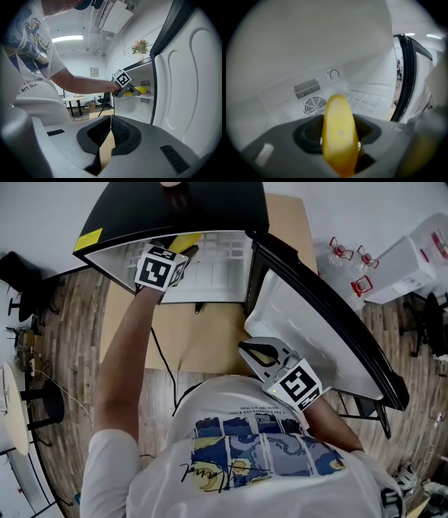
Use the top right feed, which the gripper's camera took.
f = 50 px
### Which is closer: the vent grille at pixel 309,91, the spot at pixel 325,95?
the vent grille at pixel 309,91

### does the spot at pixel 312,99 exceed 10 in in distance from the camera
no

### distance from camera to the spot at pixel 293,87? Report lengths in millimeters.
~131 mm

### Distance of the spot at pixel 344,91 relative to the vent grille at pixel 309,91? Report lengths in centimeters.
~15.6 cm

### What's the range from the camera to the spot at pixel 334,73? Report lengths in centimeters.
~21.3 cm

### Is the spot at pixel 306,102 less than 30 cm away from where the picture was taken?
yes

